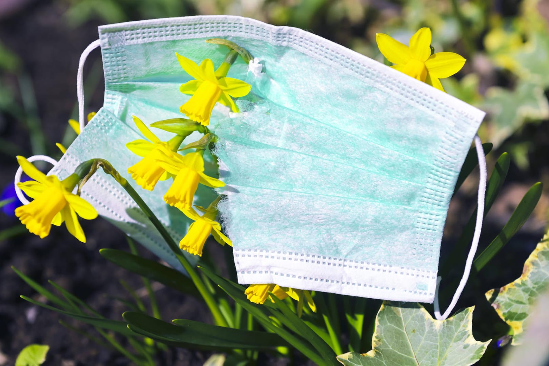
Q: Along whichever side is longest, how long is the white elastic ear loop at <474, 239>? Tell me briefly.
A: My estimate is 7.9 cm.
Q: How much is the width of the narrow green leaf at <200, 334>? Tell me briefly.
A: I'd put it at 1.2 cm.
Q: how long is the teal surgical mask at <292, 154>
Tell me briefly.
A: Around 19.2 cm, longest side.
